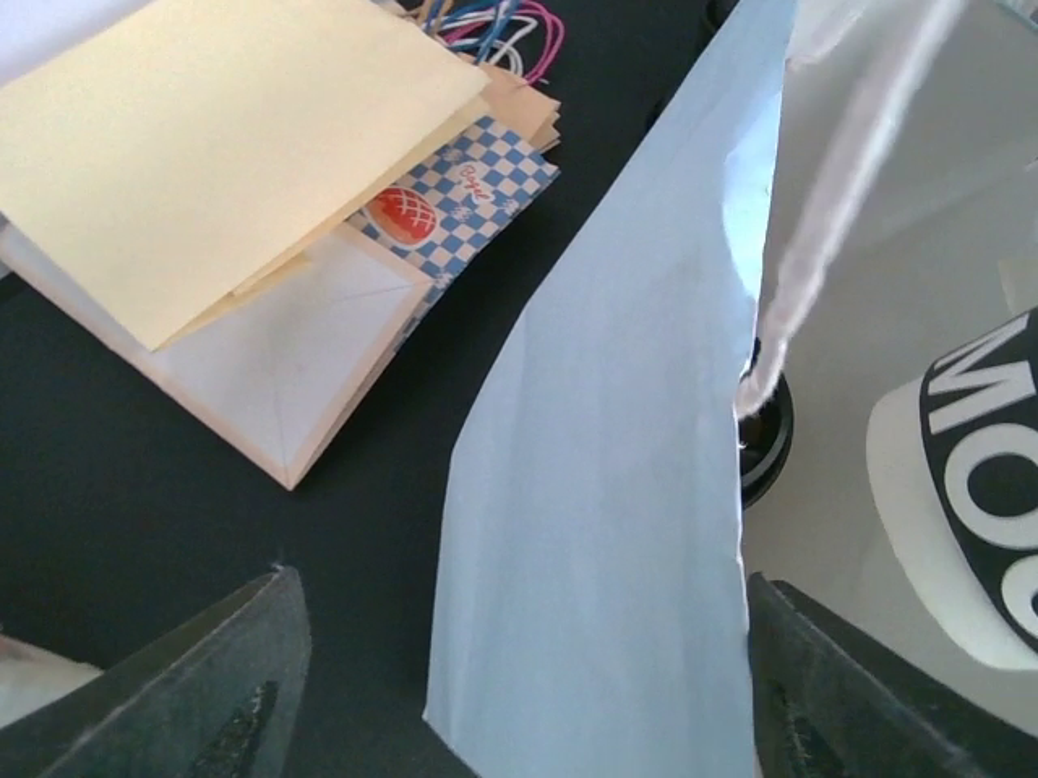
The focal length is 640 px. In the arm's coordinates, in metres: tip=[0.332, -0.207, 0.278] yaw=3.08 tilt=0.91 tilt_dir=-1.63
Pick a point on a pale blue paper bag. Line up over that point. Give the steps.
Pale blue paper bag: at (589, 660)
Where the gripper would land: (529, 682)
Gap right in the picture ≈ 0.013 m
Gap up in the picture ≈ -0.003 m
Picture right, in the arm's axes = (cos(yaw), sin(yaw)) = (cos(3.08), sin(3.08)) = (-0.998, 0.062)
Picture up, in the arm's axes = (-sin(yaw), cos(yaw)) = (-0.062, -0.998)
Move = gap right × picture right + gap up × picture up = 0.013 × (-0.998, 0.062) + (-0.003) × (-0.062, -0.998) = (-0.013, 0.004) m
Target = tip + move = (0.332, -0.207) + (-0.013, 0.004) = (0.319, -0.203) m
Distance to move = √((-0.013)² + 0.004²) = 0.014 m
Lined up to begin with (within 0.02 m)? 0.014 < 0.02, so yes
